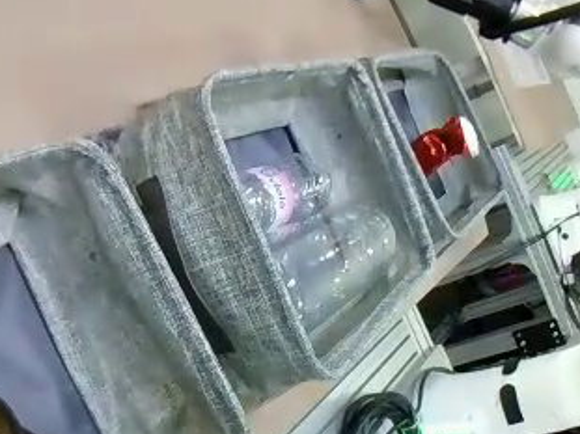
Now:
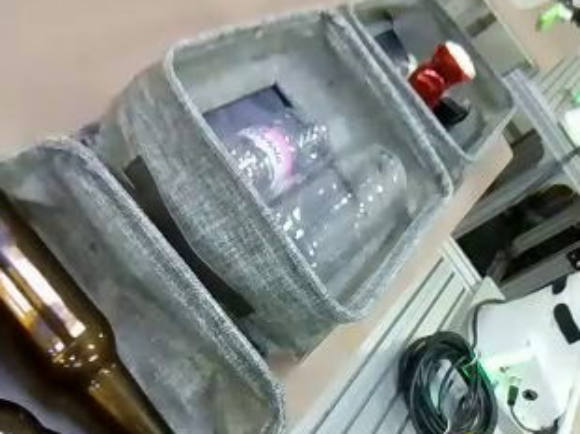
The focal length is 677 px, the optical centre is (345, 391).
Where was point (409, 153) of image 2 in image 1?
[400, 219]
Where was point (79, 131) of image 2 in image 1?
[98, 135]
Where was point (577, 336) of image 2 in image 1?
[517, 418]
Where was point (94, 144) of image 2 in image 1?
[112, 152]
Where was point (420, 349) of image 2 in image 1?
[366, 405]
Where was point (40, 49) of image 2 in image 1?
[74, 40]
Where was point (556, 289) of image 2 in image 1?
[506, 371]
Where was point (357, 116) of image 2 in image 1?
[358, 173]
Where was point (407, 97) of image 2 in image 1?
[409, 165]
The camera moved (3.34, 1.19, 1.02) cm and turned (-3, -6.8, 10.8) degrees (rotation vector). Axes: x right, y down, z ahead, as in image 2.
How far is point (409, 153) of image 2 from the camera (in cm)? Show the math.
Match in image 1: (400, 219)
Lens distortion: too large to triangulate
Depth ≈ 62.7 cm
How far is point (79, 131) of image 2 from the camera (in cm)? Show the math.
Match in image 1: (98, 135)
Lens distortion: too large to triangulate
Depth ≈ 44.4 cm
